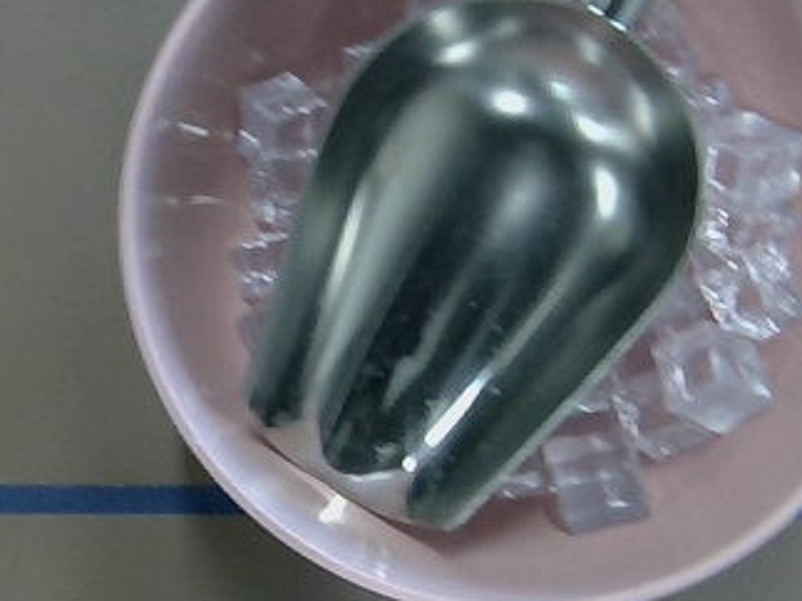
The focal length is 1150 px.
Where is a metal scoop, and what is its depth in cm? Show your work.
Location: (497, 212)
Edge pixels: (401, 31), (698, 152)
Apparent size = √((698 - 401)² + (152 - 31)²) = 321 px
Real size ≈ 8.1 cm
Depth = focal length · real size / apparent size = 1150 · 8.1 / 321 = 29.0 cm
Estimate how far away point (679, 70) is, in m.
0.337
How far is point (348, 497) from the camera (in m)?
0.334
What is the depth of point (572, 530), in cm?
33.2
